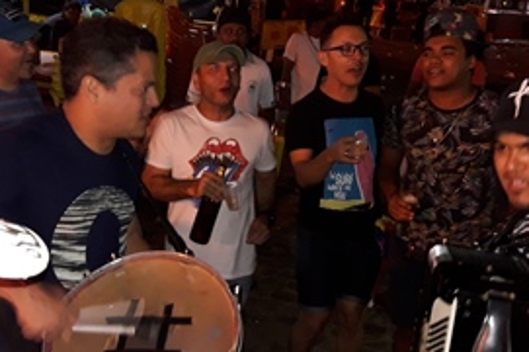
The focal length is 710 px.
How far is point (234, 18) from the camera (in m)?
3.780
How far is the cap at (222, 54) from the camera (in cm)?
279.0
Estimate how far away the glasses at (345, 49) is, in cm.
262.0
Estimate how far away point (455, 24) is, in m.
2.590
